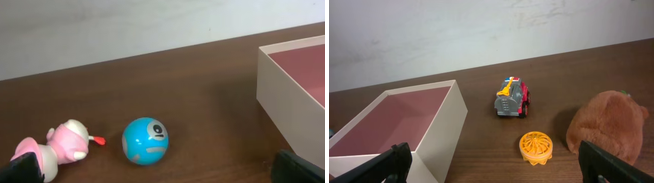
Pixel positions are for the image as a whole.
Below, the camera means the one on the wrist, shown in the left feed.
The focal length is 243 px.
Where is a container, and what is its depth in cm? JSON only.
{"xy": [307, 122], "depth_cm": 24.8}
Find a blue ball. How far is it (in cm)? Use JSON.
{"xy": [145, 141], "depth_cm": 28.6}
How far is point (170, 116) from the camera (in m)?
0.395
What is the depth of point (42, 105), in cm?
50.0
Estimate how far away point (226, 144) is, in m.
0.324
